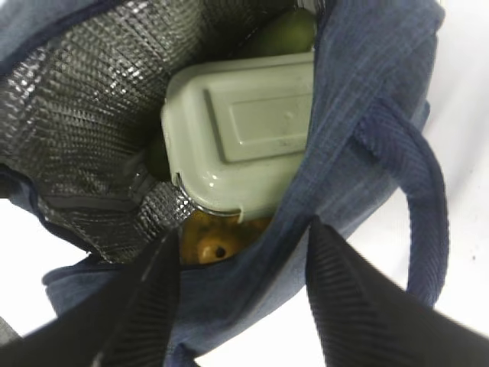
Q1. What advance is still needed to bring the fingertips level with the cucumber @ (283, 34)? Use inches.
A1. 7.2 in more.

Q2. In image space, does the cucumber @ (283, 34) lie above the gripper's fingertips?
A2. Yes.

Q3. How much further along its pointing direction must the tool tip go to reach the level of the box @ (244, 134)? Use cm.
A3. 10.7 cm more.

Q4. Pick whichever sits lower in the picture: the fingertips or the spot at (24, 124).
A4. In the picture, the fingertips appear lower than the spot at (24, 124).

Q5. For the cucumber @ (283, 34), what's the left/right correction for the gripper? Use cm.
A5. Just about 3.2 cm right.

